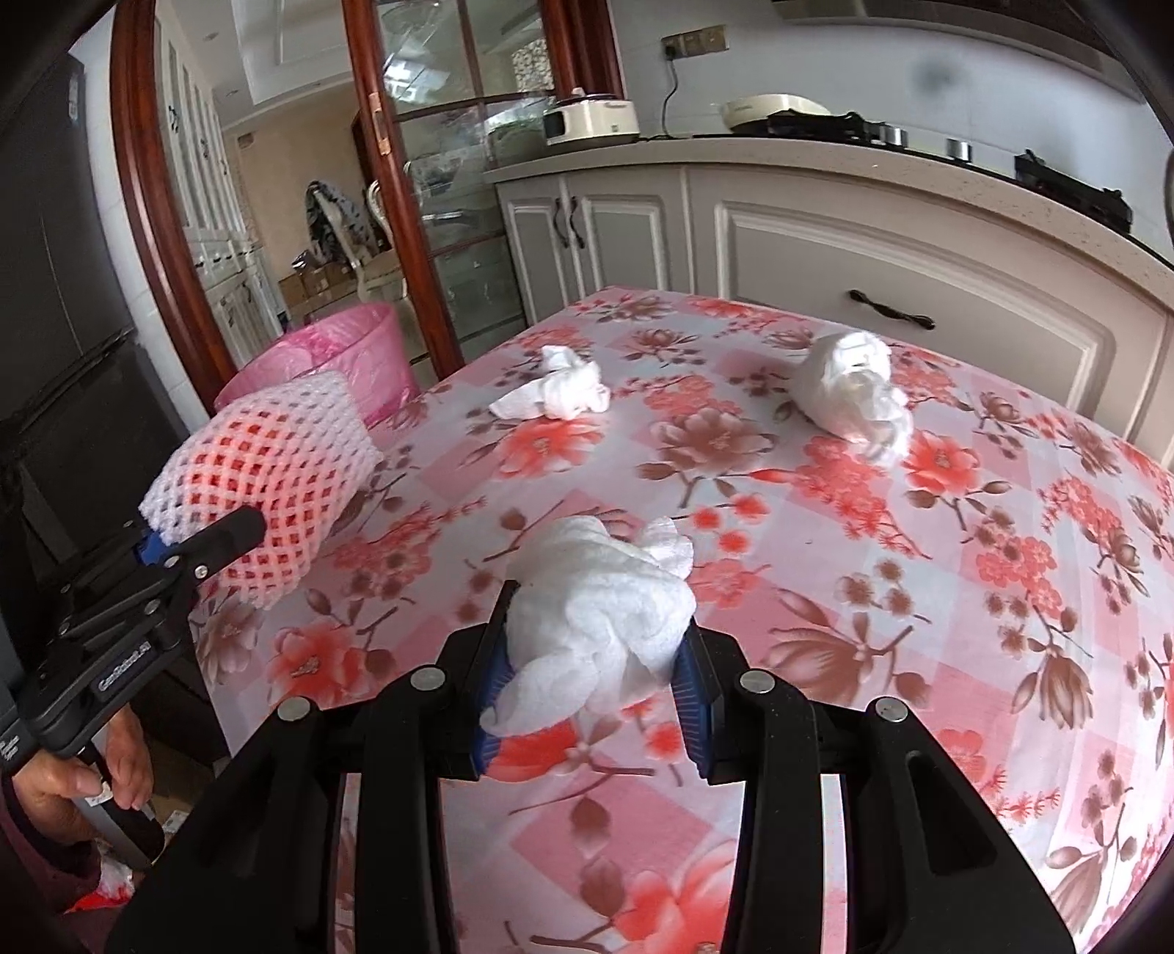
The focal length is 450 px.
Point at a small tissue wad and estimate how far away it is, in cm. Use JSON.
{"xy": [841, 389], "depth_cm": 24.3}
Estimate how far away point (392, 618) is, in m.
0.227
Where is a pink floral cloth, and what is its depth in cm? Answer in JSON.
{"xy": [841, 555], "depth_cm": 21.0}
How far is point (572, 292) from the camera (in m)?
1.106
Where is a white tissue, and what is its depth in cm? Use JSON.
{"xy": [569, 389], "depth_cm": 32.1}
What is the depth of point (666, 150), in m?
0.584
